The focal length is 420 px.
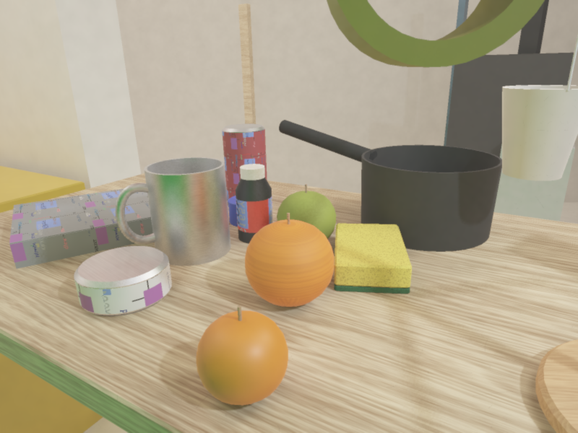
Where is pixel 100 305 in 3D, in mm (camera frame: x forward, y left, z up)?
(368, 166, -79)

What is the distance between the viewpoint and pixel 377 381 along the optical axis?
0.292 meters

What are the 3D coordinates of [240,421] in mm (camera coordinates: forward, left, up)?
(262, 30, -128)

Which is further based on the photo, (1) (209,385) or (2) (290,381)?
(2) (290,381)

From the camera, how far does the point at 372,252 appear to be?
422 mm

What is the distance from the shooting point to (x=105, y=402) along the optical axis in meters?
0.293

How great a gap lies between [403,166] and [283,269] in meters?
0.346

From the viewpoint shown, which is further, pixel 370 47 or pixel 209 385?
pixel 209 385

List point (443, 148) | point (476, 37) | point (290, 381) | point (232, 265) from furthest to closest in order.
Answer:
1. point (443, 148)
2. point (232, 265)
3. point (290, 381)
4. point (476, 37)

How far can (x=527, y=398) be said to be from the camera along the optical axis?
27.4cm

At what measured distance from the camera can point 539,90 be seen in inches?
14.32

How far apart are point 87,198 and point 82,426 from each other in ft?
3.739

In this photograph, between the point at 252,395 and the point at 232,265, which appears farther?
the point at 232,265

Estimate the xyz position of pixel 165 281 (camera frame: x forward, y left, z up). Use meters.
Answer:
(0.397, 0.118, -0.061)

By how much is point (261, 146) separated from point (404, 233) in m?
0.262

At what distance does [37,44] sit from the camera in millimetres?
1228

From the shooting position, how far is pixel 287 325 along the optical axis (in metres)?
0.357

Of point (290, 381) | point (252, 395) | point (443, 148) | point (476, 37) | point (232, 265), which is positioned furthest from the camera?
point (443, 148)

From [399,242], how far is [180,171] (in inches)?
10.76

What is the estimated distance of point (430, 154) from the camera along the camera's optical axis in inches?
23.99

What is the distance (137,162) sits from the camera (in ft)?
4.745

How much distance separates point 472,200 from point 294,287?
247 mm

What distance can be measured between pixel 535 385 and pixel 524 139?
0.220m
